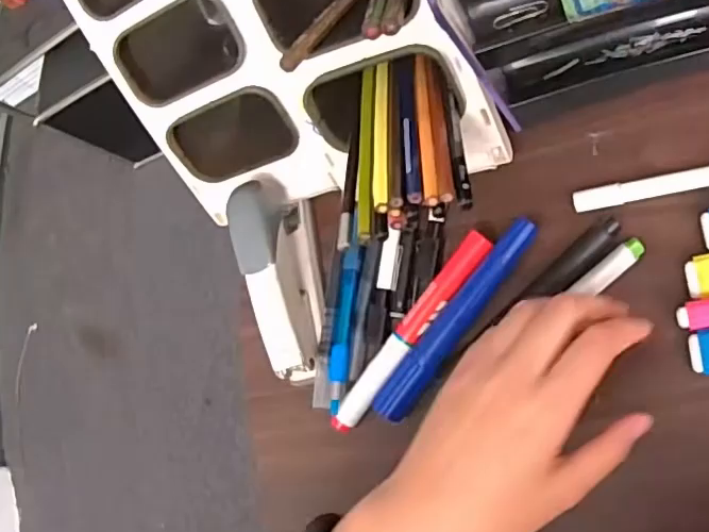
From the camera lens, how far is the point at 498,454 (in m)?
0.25

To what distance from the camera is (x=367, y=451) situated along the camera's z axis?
399 mm

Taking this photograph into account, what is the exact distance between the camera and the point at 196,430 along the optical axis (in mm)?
1440

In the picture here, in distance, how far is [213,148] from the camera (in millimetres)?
430

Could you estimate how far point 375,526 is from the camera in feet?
0.89

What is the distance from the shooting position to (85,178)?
180.2 cm
